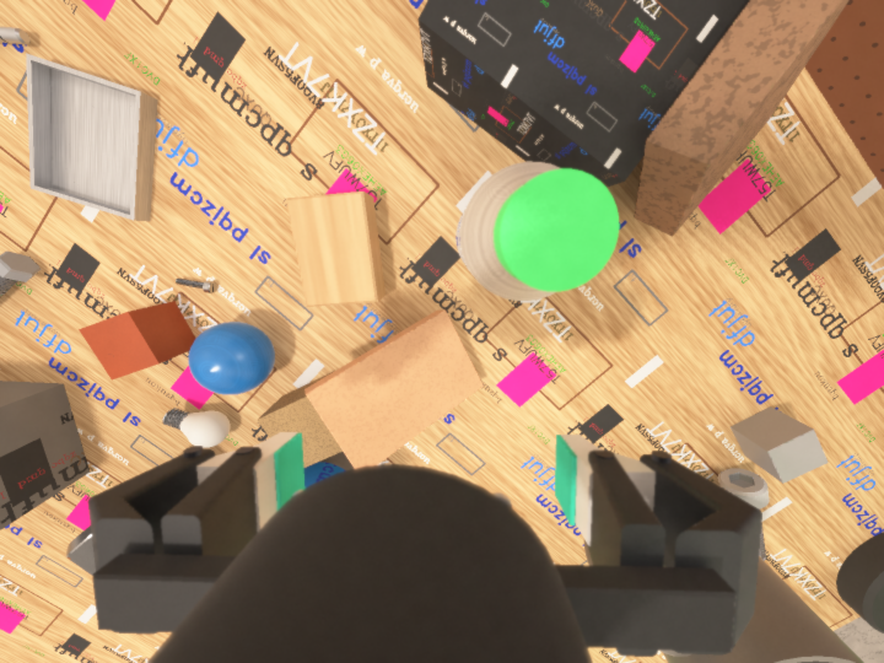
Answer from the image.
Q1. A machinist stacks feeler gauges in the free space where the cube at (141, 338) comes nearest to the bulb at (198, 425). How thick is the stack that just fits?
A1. 3.1 centimeters.

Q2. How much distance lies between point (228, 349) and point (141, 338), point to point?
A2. 5.2 centimeters.

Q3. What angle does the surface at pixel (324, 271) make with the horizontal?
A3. 0°.

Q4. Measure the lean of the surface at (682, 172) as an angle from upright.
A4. 0°.

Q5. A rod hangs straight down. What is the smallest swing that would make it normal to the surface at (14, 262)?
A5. 89°.

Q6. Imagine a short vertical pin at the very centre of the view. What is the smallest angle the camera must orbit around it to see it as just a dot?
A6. 16°.

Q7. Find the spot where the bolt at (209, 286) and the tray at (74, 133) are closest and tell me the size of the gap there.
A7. 3.5 centimeters.

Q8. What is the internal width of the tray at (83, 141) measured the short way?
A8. 5.2 centimeters.

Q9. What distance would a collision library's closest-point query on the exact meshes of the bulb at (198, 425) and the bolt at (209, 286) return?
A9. 7.9 centimeters.

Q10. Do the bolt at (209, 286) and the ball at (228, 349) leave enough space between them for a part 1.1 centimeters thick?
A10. Yes.

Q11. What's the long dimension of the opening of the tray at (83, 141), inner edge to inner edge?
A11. 6.1 centimeters.

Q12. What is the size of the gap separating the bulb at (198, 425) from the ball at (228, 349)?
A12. 3.1 centimeters.

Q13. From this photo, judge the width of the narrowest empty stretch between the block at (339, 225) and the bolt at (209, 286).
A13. 6.3 centimeters.

